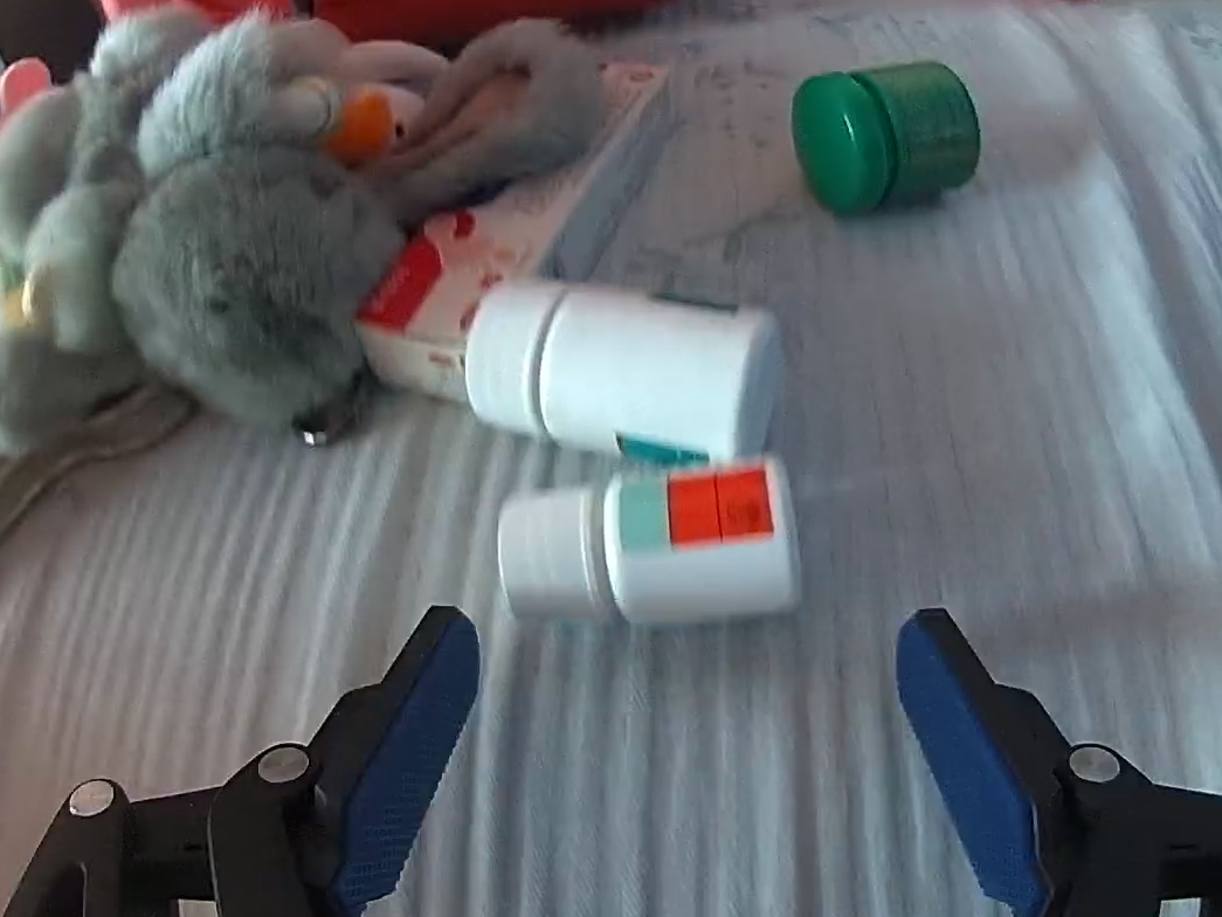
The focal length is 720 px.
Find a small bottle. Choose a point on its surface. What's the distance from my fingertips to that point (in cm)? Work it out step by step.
Where the fingertips would meet: at (693, 624), depth ~ 12.9 cm
Small bottle: at (677, 547), depth ~ 11.2 cm
Ahead = object depth - fingertip depth = 11.2 - 12.9 = -1.7 cm
Right of the fingertips ~ -0.3 cm
Down from the fingertips ~ -1.7 cm
Distance = sqrt(ahead**2 + right**2 + down**2) = sqrt((-1.7)**2 + (-0.3)**2 + (-1.7)**2) = 2.4 cm
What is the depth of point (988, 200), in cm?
19.7
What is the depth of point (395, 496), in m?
0.150
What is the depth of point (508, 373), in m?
0.137
